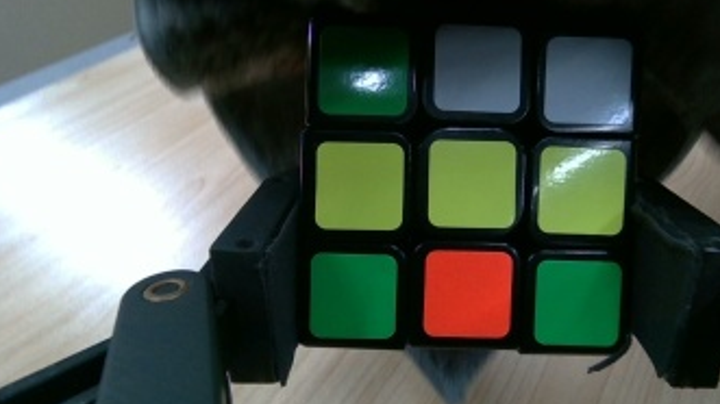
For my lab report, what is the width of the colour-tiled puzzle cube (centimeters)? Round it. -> 6
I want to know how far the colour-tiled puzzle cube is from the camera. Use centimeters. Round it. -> 8
